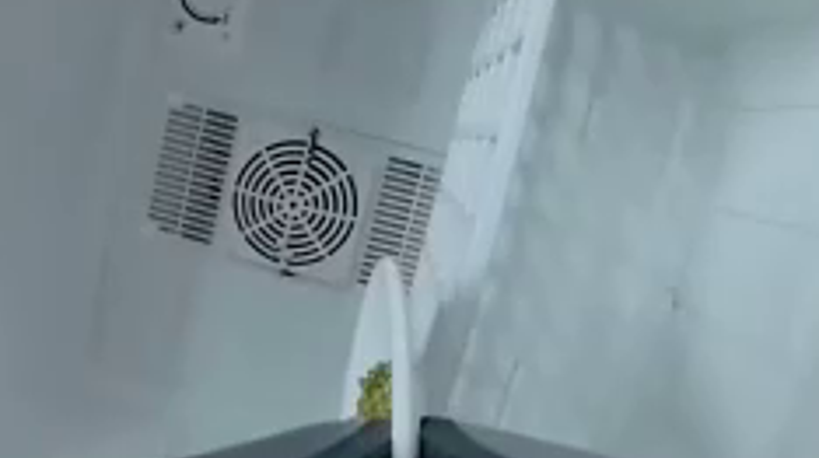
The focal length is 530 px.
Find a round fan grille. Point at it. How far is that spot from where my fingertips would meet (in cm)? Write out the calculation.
Where the fingertips would meet: at (386, 421), depth ≈ 10.7 cm
Round fan grille: at (292, 190), depth ≈ 33.0 cm
Ahead = object depth − fingertip depth = 33.0 − 10.7 = 22.3 cm
Right of the fingertips ≈ -7.4 cm
Down from the fingertips ≈ -4.2 cm
Straight-line distance = √(ahead² + right² + down²) = √(22.3² + (-7.4)² + (-4.2)²) = 23.9 cm
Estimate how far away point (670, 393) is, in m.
0.30
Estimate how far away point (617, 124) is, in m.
0.34
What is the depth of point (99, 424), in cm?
31.0
